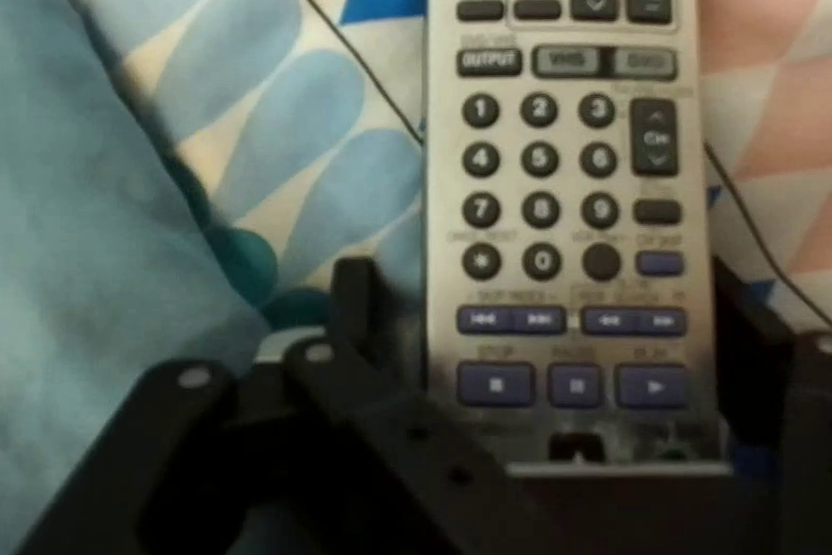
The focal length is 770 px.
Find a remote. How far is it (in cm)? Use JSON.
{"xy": [565, 224], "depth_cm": 13.3}
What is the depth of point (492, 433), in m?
0.128
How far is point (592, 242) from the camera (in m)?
0.132
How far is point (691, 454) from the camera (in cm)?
13.0
